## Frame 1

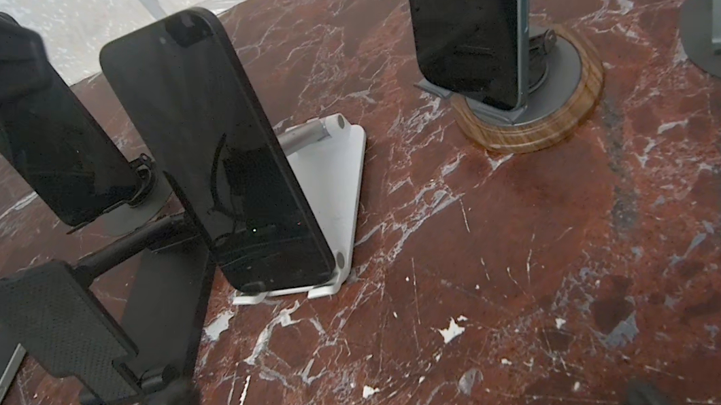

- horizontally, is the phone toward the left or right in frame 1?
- Left
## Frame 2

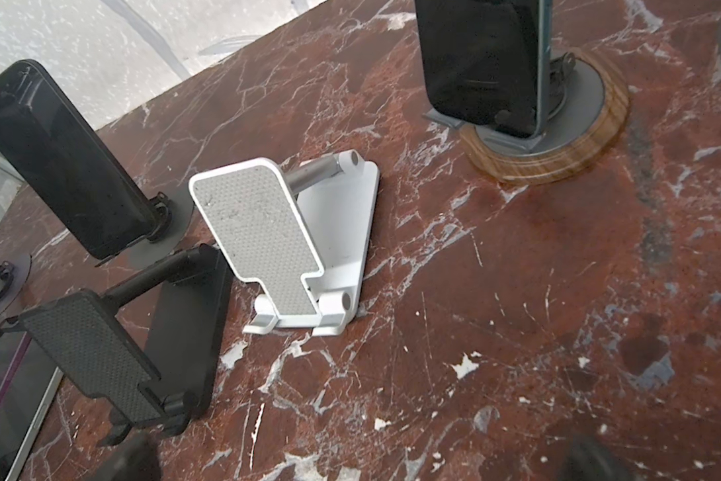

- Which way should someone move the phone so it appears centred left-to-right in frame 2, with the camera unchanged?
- Right
